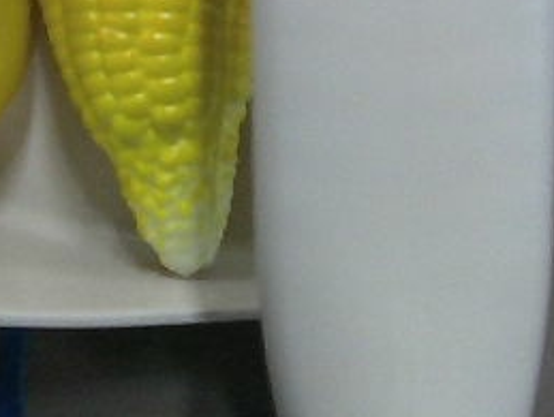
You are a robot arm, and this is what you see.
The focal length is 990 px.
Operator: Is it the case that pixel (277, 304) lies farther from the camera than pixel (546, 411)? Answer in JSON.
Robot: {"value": false}
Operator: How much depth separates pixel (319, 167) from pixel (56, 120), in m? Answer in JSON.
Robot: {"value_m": 0.12}
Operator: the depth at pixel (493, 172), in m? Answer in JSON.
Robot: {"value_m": 0.11}
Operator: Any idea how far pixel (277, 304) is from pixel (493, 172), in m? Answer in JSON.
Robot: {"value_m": 0.03}
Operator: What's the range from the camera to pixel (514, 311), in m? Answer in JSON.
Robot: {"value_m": 0.12}
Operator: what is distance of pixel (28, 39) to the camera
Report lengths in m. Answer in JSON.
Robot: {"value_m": 0.22}
